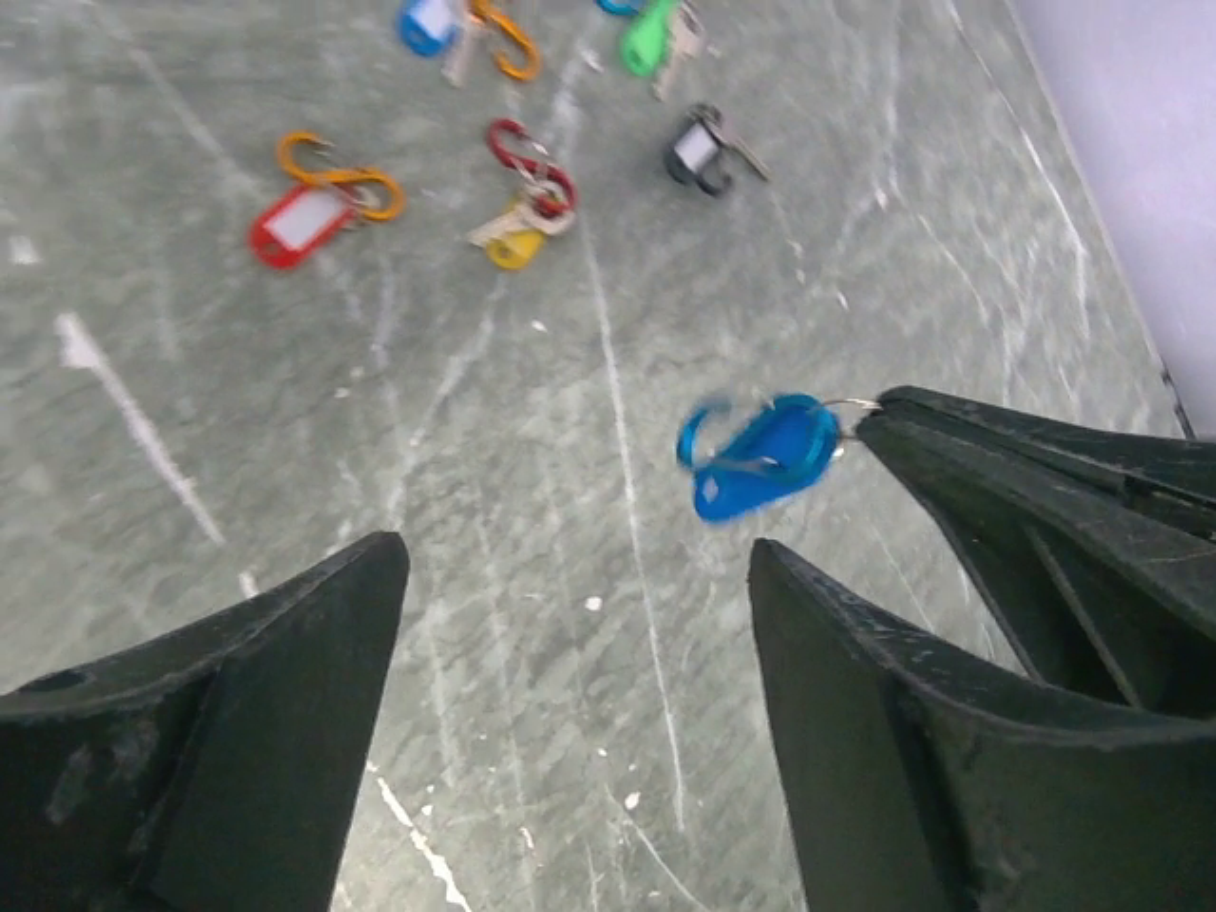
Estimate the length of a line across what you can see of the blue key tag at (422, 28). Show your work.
True size ≈ 2.6 cm
Endpoints: (399, 28), (458, 28)
Size in pixels = 458 - 399 = 59 px
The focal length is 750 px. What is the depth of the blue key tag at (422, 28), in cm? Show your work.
Distance from the camera = focal length × true size / size in pixels = 750 × 2.6 / 59 = 33.1 cm
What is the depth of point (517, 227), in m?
0.340
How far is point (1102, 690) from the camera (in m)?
0.155
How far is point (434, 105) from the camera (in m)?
0.331
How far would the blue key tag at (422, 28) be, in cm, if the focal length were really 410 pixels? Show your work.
Distance from the camera = focal length × true size / size in pixels = 410 × 2.6 / 59 = 18.1 cm
